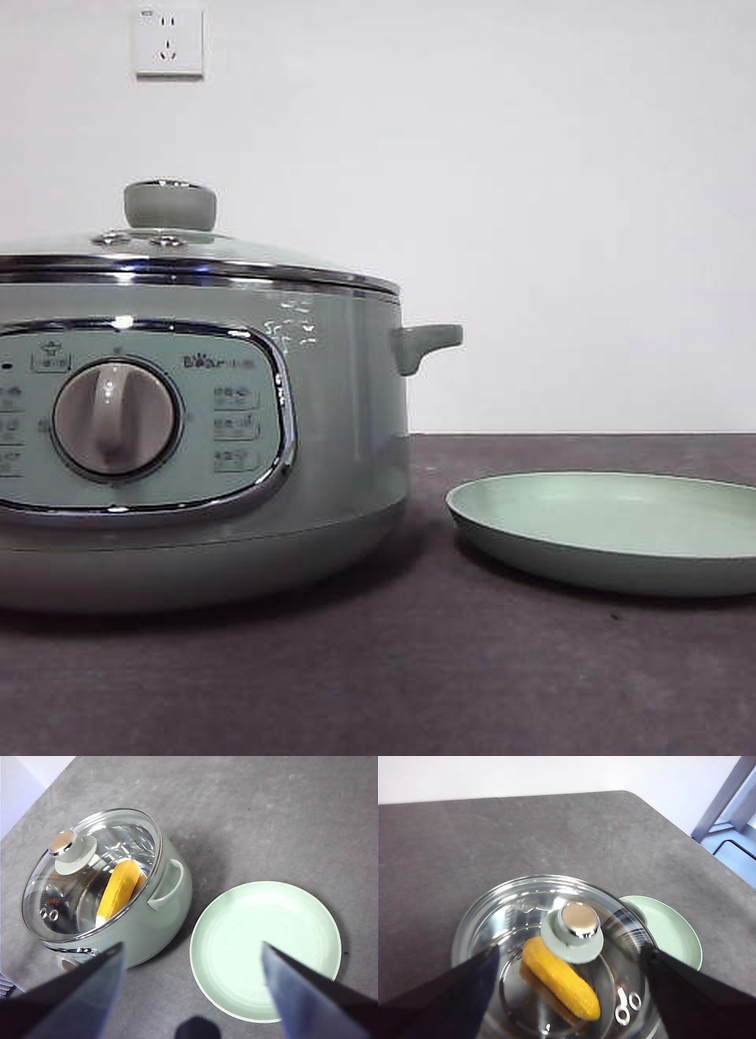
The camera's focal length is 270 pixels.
what's the in-plane offset to the corn at pixel (561, 978) from the tool tip's line
In centimetres, please. Format: JSON Use signs: + is left and down. Answer: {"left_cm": 1.2, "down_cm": 13.3}
Figure out the distance from the fingertips to the knob at pixel (573, 933). In centimetres, please. Format: JSON Answer: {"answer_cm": 12.8}
